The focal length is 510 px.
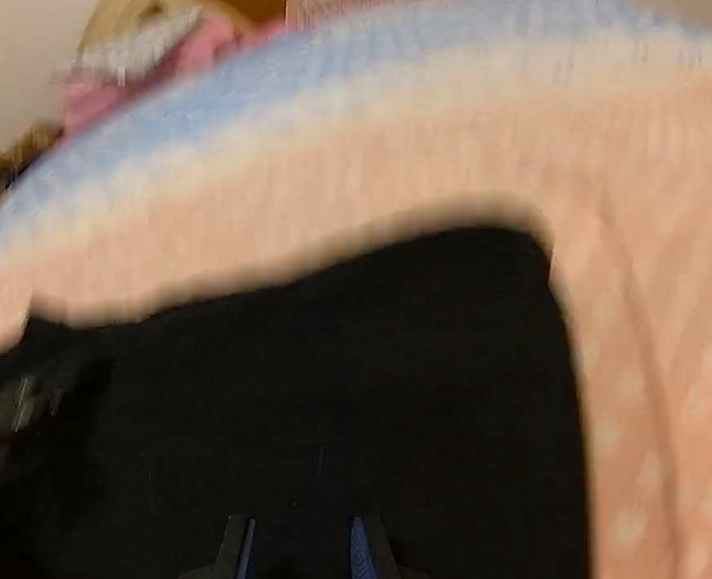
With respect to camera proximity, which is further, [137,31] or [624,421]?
[137,31]

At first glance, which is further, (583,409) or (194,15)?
(194,15)

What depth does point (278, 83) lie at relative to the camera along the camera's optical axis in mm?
626

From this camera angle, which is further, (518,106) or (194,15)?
(194,15)

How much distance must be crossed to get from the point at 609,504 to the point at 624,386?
0.138 ft

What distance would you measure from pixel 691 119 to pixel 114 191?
523 mm

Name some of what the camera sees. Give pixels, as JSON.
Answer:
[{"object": "black pants", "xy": [335, 408]}]

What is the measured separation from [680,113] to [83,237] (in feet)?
1.598

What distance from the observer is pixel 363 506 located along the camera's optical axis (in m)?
0.138

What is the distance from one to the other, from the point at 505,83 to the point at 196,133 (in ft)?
1.159

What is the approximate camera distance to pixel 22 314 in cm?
34.0

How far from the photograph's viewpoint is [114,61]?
4.182ft

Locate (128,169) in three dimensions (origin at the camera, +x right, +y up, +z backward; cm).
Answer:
(-26.1, 15.3, -55.0)

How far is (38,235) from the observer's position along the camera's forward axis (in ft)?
1.637

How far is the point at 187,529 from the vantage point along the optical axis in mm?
148

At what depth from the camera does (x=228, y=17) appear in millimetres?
1649

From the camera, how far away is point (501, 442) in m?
0.138

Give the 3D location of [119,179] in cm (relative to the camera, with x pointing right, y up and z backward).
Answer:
(-26.3, 13.6, -53.0)
